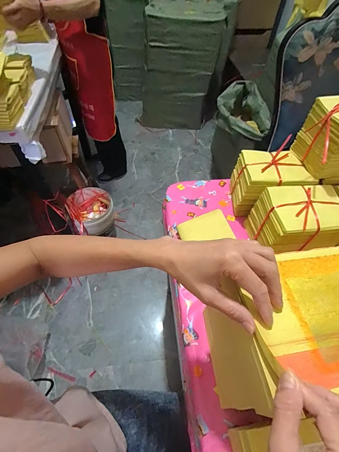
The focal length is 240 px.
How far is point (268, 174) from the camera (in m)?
0.562
